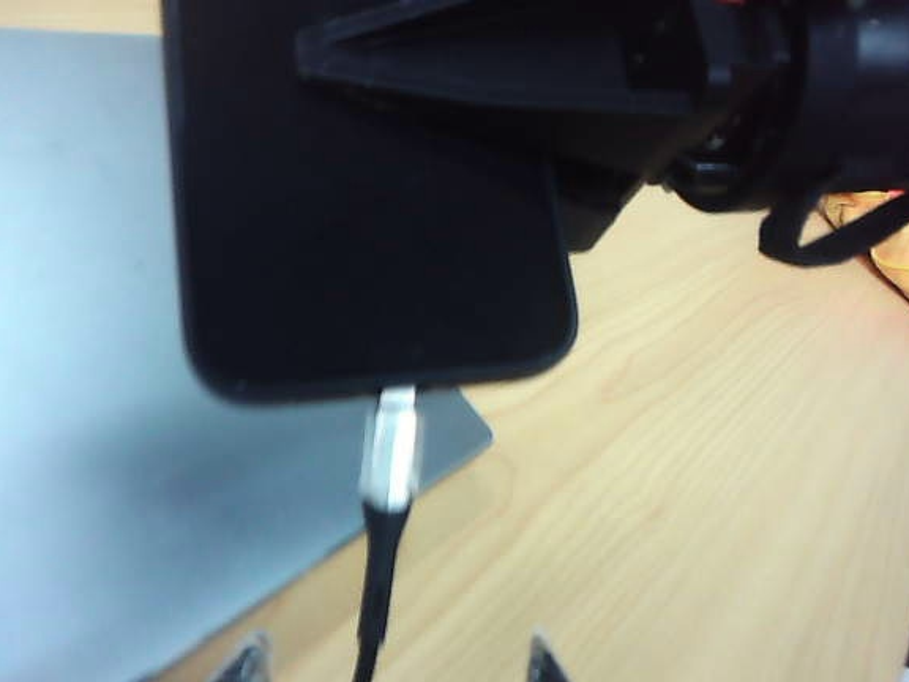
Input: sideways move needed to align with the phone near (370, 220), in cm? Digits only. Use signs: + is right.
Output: -1.0
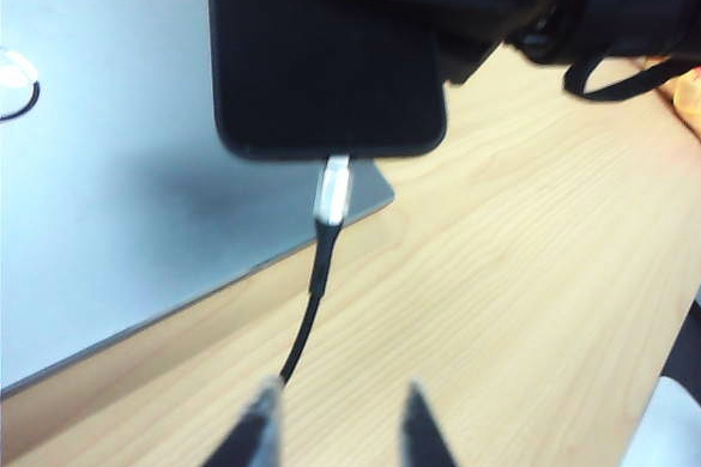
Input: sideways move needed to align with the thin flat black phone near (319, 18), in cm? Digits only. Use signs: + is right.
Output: -1.8
